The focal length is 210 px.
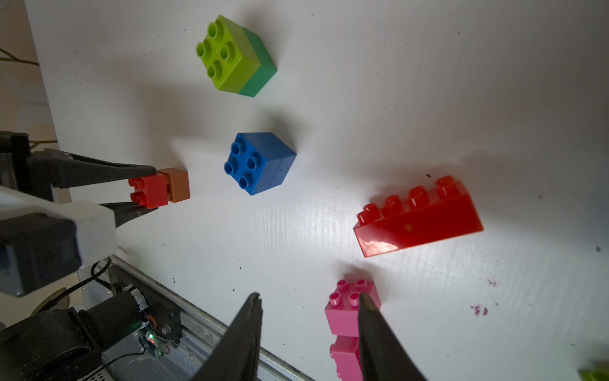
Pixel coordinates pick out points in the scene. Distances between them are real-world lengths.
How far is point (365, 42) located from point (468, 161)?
9.4 centimetres

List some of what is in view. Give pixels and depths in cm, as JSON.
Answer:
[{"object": "long red brick", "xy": [419, 227], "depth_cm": 11.7}]

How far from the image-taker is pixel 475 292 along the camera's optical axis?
5.40 inches

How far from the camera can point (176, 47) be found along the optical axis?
21.2cm

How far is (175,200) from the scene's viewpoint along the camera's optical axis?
0.24m

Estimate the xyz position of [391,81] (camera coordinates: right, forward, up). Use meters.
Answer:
(0.052, 0.135, 0.062)

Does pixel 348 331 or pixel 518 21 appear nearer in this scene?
pixel 518 21

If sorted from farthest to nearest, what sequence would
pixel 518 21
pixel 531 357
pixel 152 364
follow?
1. pixel 152 364
2. pixel 531 357
3. pixel 518 21

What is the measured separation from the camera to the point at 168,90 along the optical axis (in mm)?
229

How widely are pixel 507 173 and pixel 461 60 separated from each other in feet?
0.21

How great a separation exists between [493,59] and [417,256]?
0.381 ft

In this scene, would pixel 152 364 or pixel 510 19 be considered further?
pixel 152 364

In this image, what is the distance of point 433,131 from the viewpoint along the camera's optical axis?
131 mm

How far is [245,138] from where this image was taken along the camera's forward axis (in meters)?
0.15

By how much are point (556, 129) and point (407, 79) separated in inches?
3.04

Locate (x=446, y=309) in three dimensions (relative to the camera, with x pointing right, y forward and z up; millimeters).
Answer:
(94, 147, -79)

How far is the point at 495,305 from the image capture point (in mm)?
134

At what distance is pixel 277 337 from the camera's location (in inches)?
8.96
